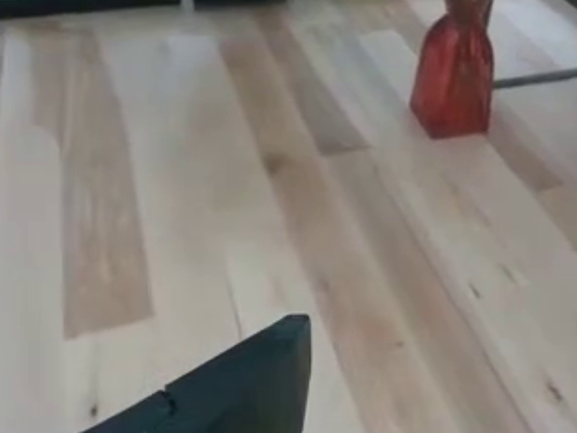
Prompt: How much distance separates the camera from point x=122, y=420? (in cm)
Response: about 7.1 cm

Prompt: Estimate, in the real 3D scene, the distance from point x=132, y=137 to point x=469, y=145. (in cm)
Response: about 25.6 cm

Prompt: From where this photo was taken, how far away is point x=72, y=201? (in cm)
Response: about 43.4 cm

Prompt: depth from camera for point x=469, y=145
(in cm)
Response: about 46.3 cm

